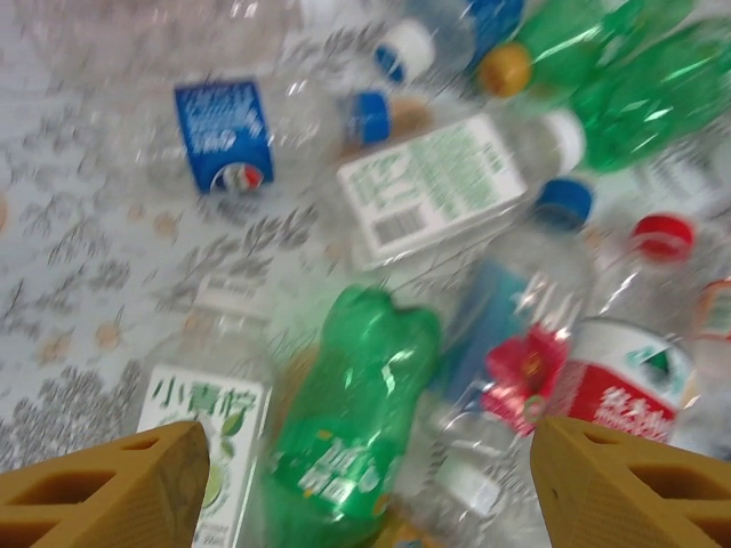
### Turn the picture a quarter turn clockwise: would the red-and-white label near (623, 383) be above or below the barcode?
below

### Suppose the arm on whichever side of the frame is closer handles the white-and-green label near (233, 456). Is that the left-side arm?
yes

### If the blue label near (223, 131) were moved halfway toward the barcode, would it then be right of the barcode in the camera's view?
no

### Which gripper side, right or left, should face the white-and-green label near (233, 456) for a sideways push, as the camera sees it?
left

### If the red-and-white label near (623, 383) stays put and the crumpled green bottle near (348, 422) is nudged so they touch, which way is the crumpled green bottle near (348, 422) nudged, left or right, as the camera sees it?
right

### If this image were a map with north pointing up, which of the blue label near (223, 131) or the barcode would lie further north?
the blue label

